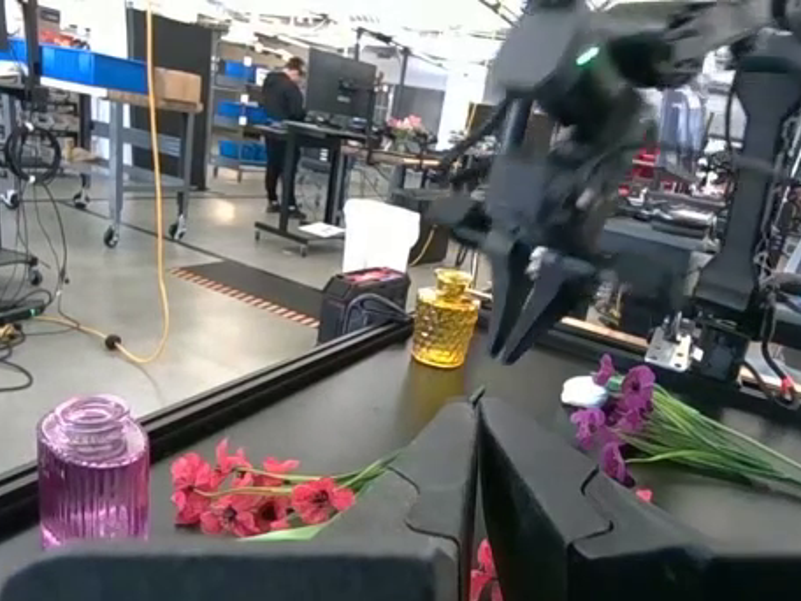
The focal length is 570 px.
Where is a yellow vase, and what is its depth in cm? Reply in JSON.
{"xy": [447, 324], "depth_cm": 62.3}
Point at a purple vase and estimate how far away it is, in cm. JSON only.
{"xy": [90, 466], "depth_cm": 27.5}
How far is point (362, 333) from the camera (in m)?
0.659
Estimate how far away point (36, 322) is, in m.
2.499
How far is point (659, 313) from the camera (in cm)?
106.6
